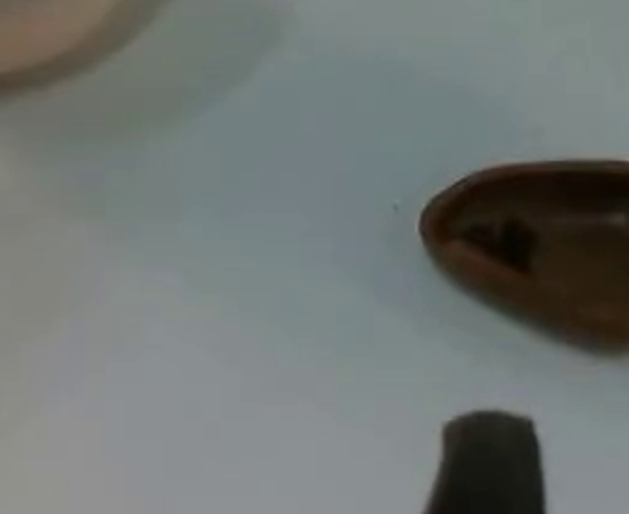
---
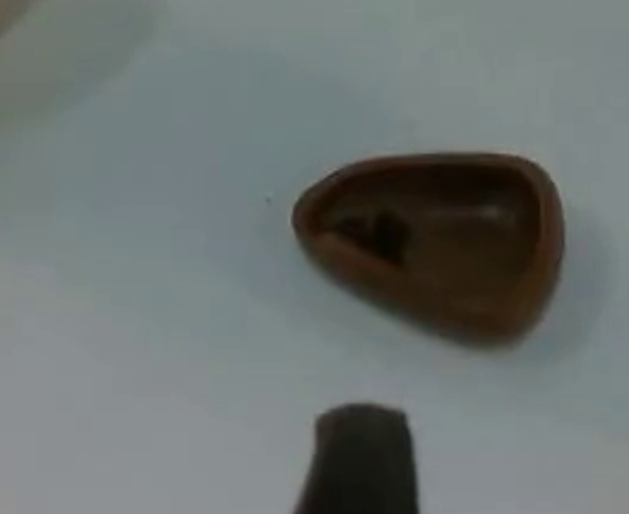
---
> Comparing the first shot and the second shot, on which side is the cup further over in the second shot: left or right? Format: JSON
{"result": "left"}
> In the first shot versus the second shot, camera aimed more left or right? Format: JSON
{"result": "left"}
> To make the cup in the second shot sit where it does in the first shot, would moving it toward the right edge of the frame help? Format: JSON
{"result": "yes"}
